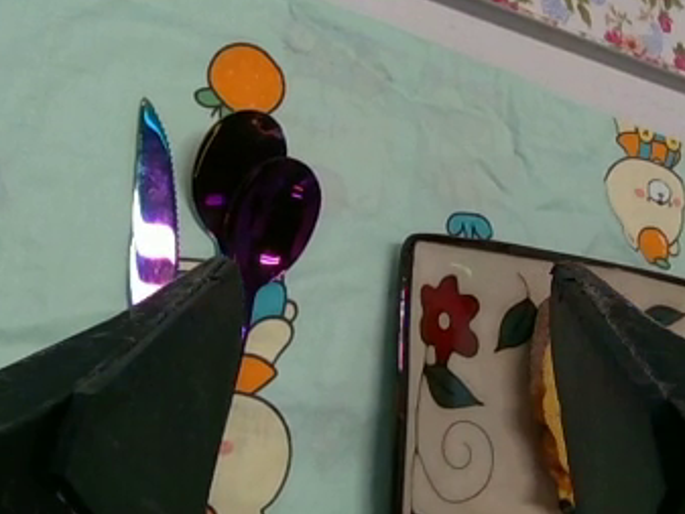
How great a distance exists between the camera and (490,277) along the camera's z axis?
385 mm

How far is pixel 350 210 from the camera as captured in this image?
370 mm

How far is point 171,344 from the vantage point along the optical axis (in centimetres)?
11.1

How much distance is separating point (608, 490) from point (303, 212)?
0.24 meters

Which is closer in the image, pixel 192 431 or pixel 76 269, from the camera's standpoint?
pixel 192 431

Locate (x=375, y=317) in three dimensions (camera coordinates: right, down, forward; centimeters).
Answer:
(1.6, 2.7, 36.8)

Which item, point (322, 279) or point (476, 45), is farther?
point (476, 45)

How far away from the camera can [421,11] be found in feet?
1.33

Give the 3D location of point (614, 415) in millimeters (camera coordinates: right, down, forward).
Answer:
(33, 19, 97)

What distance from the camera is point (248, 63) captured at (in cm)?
35.6

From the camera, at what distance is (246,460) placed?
0.33 meters

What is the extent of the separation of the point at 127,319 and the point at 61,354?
1.4cm

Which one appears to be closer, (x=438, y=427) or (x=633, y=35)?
(x=438, y=427)

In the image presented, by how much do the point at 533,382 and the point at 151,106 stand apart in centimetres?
22.2

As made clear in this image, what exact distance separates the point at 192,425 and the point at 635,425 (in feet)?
0.21

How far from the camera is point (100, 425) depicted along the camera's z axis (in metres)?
0.09

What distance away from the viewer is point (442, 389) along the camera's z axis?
14.49 inches

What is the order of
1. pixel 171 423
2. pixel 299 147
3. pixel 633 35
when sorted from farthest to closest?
pixel 633 35, pixel 299 147, pixel 171 423

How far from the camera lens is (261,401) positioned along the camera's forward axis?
1.113ft

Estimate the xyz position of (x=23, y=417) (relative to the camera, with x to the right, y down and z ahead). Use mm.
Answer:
(-30, 15, 79)

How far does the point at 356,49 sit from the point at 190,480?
0.967 feet

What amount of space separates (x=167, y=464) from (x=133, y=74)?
0.822 ft

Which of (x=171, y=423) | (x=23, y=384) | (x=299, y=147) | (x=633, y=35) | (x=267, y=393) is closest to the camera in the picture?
(x=23, y=384)
